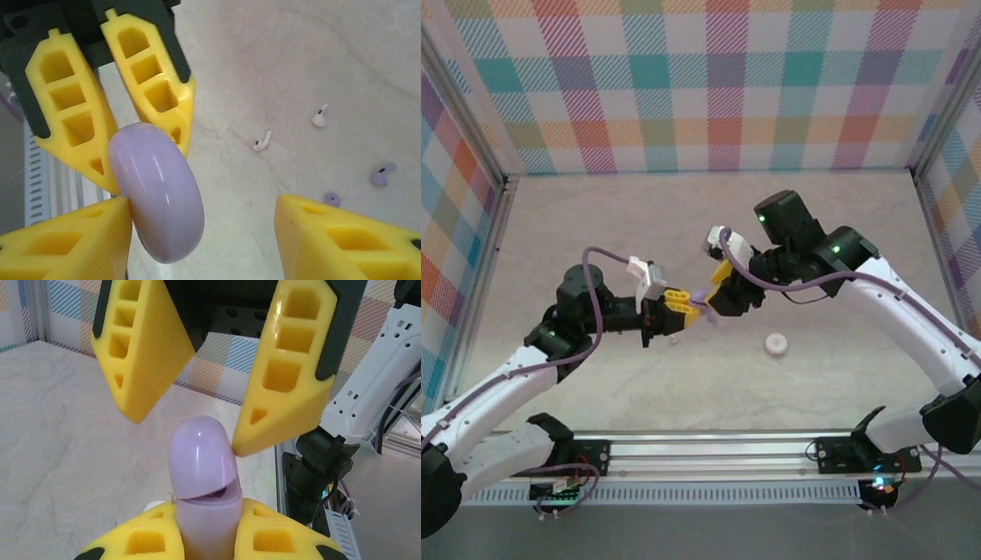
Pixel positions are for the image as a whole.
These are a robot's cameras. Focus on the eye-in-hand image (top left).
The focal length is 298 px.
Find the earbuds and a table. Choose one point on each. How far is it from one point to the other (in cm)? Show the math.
Earbuds: at (320, 116), depth: about 35.5 cm
Table: at (300, 8), depth: about 43.1 cm
Offset in the image plane: about 15.2 cm
Depth offset = 43.1 - 35.5 = 7.6 cm
Straight-line distance = sqrt(offset in the image plane^2 + depth offset^2) = sqrt(15.2^2 + 7.6^2) = 17.0 cm
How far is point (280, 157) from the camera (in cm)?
35.8
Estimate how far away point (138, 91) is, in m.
0.111
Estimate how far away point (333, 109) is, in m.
0.365
